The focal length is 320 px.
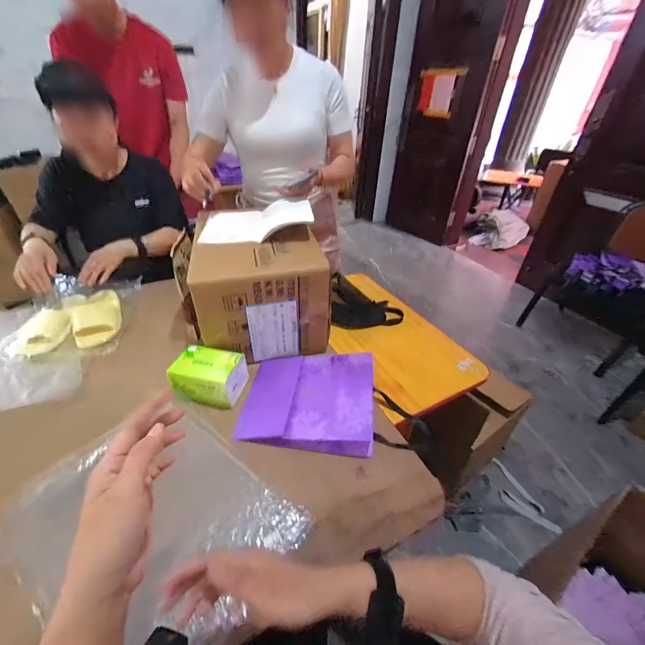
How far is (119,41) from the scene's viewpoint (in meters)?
1.072

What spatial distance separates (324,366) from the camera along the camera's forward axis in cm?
67.8

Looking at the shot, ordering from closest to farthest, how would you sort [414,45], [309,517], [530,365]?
[309,517] → [530,365] → [414,45]

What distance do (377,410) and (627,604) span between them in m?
0.674

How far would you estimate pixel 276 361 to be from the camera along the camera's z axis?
0.740 meters

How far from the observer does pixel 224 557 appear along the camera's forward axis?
262 mm

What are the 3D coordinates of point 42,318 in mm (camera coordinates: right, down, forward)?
(-675, -8, 757)

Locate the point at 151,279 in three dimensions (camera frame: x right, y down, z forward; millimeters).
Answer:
(-536, -135, 986)

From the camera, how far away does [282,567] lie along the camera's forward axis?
27.9cm

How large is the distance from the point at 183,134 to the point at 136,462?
146.1 cm

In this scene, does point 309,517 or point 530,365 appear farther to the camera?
point 530,365

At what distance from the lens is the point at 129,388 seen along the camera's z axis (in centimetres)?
68.3

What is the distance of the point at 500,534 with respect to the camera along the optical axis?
102.4 cm

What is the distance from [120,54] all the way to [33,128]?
115.5 centimetres

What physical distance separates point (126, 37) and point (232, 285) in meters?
1.115

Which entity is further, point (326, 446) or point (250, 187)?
point (250, 187)

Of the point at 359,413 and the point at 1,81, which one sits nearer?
the point at 359,413

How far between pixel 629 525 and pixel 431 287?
1783mm

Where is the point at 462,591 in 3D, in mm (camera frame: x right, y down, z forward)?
(143, 275, 323)

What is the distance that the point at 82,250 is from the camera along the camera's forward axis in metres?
1.038

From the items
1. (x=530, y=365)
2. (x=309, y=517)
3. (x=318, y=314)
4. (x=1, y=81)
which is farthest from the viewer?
(x=1, y=81)

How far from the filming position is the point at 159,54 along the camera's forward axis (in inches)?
44.80

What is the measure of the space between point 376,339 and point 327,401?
0.974ft
